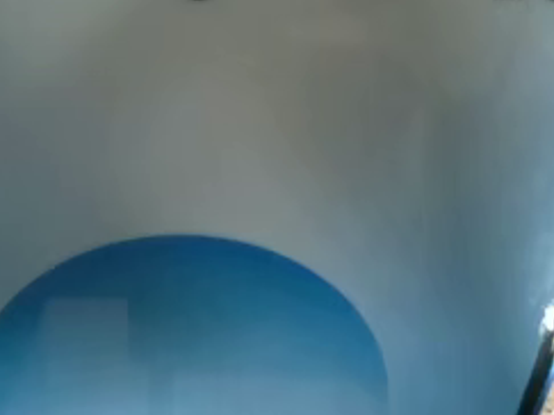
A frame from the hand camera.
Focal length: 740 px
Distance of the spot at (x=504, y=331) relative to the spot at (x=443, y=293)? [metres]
approximately 0.008 metres
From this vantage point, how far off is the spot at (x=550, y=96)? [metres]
approximately 0.068 metres
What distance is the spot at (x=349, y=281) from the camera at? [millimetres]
approximately 73 millimetres
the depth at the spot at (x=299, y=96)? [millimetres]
approximately 64 millimetres
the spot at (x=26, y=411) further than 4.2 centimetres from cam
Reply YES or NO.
YES
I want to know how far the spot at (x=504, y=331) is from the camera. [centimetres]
approximately 7.8 centimetres
